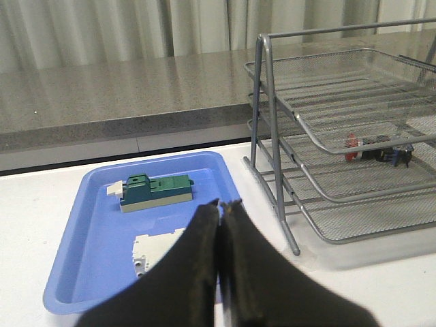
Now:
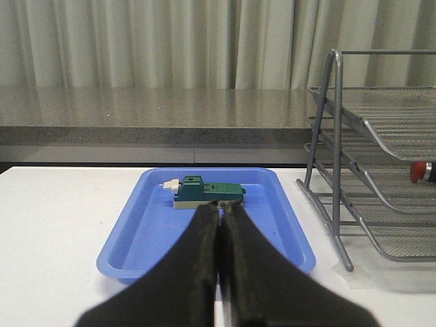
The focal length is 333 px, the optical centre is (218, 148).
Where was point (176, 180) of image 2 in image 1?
[120, 183]
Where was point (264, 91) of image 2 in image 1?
[204, 56]
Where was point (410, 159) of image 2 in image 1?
[342, 151]
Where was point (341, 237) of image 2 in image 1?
[287, 218]
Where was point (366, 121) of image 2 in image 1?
[297, 115]
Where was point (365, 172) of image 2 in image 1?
[301, 164]
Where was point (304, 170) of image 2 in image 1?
[251, 144]
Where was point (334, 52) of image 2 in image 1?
[262, 38]
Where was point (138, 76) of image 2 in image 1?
[65, 53]
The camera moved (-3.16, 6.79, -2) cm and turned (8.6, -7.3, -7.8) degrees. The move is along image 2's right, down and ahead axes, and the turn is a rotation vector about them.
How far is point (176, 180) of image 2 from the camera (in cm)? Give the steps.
Same point in image 1: (120, 183)
Lens distortion: small
Without the rotation = (120, 183) rotated by (-8.6, 7.3, 7.8) degrees = (156, 222)
Disparity in y = 222 − 180 = 42 px
Pixels from centre = 222 − 148 = 74 px
Depth = (focal length × move down − pixels from centre × move ahead) / disparity = (333 × 6.79 − 74 × (-2)) / 42 = (2261.07 − (-148)) / 42 = 2409.07 / 42 = 57.4 cm
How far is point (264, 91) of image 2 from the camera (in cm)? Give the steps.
Same point in image 1: (204, 56)
Lens distortion: small
Without the rotation = (204, 56) rotated by (-8.6, 7.3, 7.8) degrees = (255, 109)
Disparity in y = 109 − 91 = 18 px
Pixels from centre = 109 − 148 = -39 px
Depth = (focal length × move down − pixels from centre × move ahead) / disparity = (333 × 6.79 − (-39) × (-2)) / 18 = (2261.07 − 78) / 18 = 2183.07 / 18 = 121.3 cm
